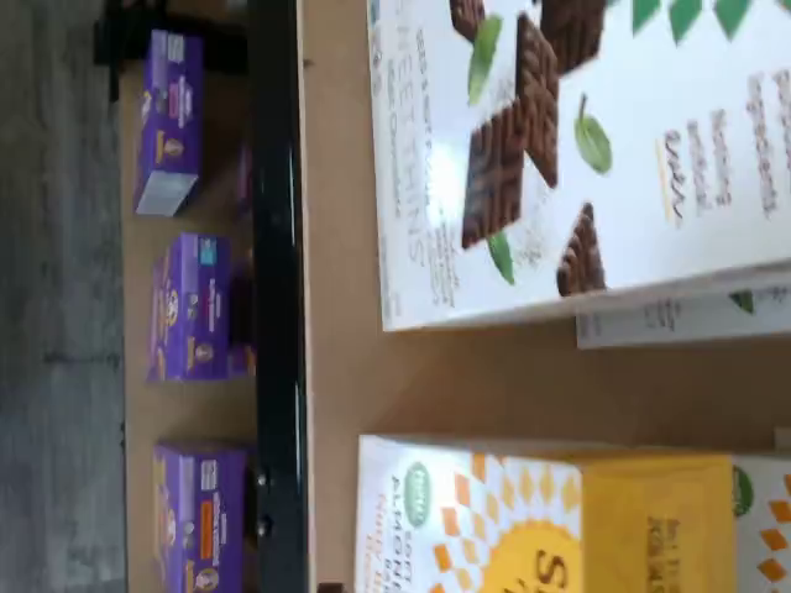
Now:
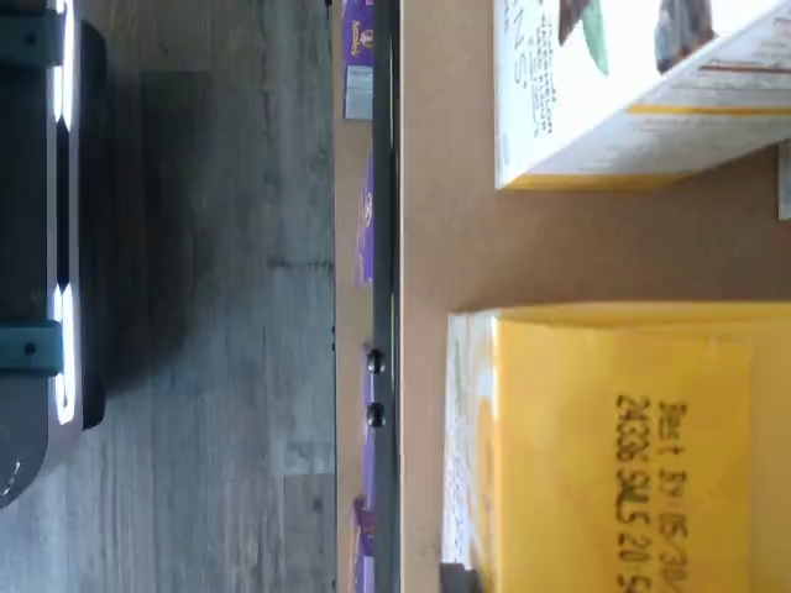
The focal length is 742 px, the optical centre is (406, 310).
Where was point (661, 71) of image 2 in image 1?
[562, 294]
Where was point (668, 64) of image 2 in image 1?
[568, 293]
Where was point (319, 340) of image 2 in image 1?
[103, 437]
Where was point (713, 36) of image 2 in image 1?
[605, 287]
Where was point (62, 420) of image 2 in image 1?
out of view
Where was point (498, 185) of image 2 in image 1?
[387, 329]
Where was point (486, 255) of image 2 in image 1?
[379, 384]
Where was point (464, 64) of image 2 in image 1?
[356, 234]
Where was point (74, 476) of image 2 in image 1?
out of view
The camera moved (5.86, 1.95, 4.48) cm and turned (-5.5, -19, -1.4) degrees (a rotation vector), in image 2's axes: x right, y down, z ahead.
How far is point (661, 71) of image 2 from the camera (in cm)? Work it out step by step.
Same point in image 1: (562, 294)
Lens distortion: small
With the camera's turn undone = (562, 294) rotated by (5.5, 19, 1.4) degrees = (853, 222)
Parallax in x = 853 - 661 = 192 px
Pixels from centre = 853 - 406 = 447 px
Depth = (focal length · move right - pixels from centre · move ahead) / parallax = (742 · 5.86 - 447 · 4.48) / 192 = (4348.12 - 2002.56) / 192 = 2345.56 / 192 = 12.2 cm
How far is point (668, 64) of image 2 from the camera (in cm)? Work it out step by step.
Same point in image 1: (568, 293)
Lens distortion: small
With the camera's turn undone = (568, 293) rotated by (5.5, 19, 1.4) degrees = (861, 221)
Parallax in x = 861 - 668 = 193 px
Pixels from centre = 861 - 406 = 455 px
Depth = (focal length · move right - pixels from centre · move ahead) / parallax = (742 · 5.86 - 455 · 4.48) / 193 = (4348.12 - 2038.4) / 193 = 2309.72 / 193 = 12.0 cm
